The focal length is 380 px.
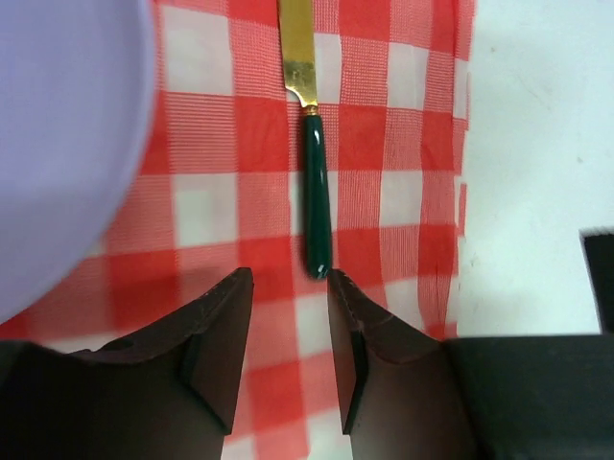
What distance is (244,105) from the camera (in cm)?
16.3

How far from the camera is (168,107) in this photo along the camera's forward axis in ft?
0.486

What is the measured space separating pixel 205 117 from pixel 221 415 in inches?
4.53

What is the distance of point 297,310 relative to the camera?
194 millimetres

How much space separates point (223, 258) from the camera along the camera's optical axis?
0.170 meters

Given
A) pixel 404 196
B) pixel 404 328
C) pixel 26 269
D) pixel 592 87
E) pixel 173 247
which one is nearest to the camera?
pixel 404 328

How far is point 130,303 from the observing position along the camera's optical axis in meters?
0.156

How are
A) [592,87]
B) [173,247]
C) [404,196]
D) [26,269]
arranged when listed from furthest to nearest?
[592,87]
[404,196]
[173,247]
[26,269]

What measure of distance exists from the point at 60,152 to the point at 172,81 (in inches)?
1.92

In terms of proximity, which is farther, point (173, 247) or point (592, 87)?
point (592, 87)

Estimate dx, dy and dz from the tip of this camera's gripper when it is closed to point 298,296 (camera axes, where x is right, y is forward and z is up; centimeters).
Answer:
(0.0, 4.3, -1.5)

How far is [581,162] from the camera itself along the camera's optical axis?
0.943 ft

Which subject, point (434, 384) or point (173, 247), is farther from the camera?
point (173, 247)

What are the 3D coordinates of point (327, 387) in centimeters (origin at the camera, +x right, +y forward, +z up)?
(1.0, 20.7, -8.4)

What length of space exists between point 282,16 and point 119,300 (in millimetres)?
140

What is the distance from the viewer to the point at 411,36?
19.3cm

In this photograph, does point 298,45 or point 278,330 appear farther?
point 278,330

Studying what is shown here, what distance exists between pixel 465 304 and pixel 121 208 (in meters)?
0.219

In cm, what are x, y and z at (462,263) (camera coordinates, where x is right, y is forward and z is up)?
(10.1, 24.8, -1.8)

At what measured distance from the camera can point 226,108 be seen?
0.159 meters

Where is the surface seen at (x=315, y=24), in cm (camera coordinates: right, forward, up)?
(0.3, 17.0, 9.6)

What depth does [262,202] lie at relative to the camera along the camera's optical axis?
0.574 feet

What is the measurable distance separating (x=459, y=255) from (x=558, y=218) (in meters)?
0.109

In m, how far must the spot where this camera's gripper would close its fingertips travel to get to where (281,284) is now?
0.039

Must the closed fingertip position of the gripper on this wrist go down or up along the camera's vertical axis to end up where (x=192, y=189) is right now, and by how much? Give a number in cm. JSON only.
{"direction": "up", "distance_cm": 3.6}

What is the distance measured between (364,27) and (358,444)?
17.8 cm

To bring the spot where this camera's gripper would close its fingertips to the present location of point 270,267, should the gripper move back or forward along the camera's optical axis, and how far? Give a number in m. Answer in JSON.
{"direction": "forward", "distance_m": 0.033}
